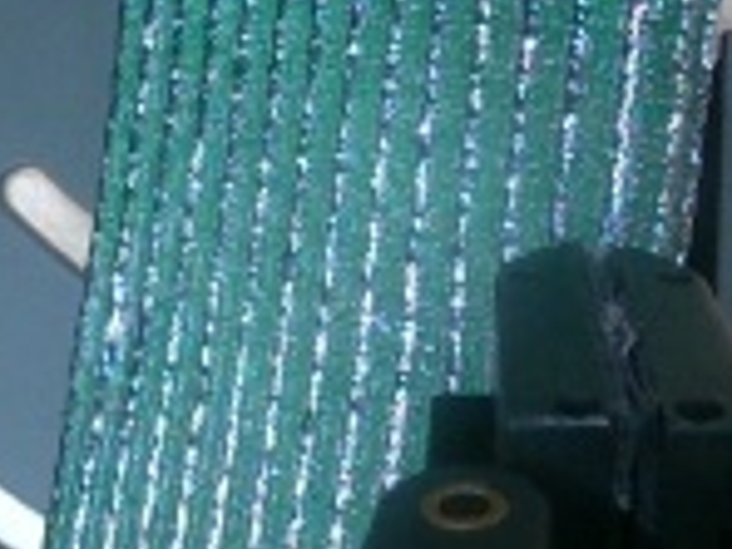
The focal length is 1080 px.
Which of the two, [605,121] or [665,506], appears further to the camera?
[605,121]

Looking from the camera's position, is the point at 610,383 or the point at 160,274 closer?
the point at 610,383

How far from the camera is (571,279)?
0.341 feet

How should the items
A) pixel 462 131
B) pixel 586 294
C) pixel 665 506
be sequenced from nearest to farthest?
1. pixel 665 506
2. pixel 586 294
3. pixel 462 131

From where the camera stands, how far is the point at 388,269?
0.432 ft

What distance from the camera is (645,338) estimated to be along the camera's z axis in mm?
89

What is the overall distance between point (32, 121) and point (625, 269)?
0.107 metres

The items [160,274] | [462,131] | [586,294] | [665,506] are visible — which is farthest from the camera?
[160,274]

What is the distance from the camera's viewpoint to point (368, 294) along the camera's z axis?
133 mm

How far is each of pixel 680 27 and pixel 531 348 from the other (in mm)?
43

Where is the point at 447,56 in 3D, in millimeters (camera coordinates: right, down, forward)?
(10, -26, 128)

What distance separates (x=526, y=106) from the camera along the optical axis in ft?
0.397

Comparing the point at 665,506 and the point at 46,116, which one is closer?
the point at 665,506

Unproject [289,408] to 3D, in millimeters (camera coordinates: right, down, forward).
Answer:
(-9, 17, 139)

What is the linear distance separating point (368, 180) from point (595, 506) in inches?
2.54

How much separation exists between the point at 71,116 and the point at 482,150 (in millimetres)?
78

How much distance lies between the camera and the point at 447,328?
125 millimetres

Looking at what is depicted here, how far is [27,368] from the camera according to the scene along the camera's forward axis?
0.169 meters

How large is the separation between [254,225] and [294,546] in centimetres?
4.2

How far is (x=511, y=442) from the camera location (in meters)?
0.080

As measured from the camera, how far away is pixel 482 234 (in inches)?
4.89

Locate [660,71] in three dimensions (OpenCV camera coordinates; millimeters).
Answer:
(31, -22, 112)

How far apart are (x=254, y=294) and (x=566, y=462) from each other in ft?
0.237
